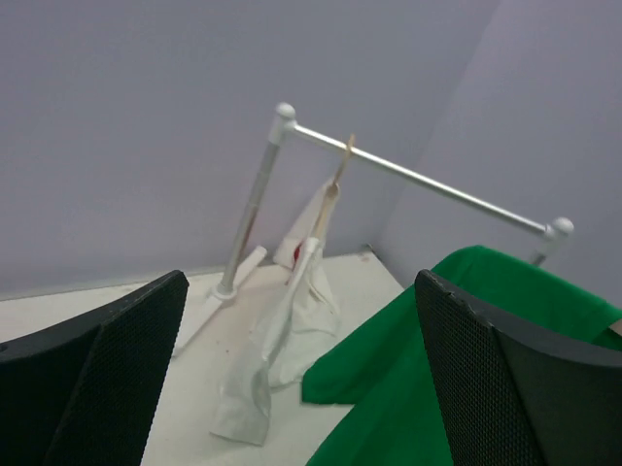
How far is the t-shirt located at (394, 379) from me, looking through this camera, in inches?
Maybe 14.7 in.
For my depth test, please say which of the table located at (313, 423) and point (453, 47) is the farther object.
I'd go with point (453, 47).
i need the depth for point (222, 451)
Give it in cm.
58.0 cm, roughly.
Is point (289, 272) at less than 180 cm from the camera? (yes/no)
yes
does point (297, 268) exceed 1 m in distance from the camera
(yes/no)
no
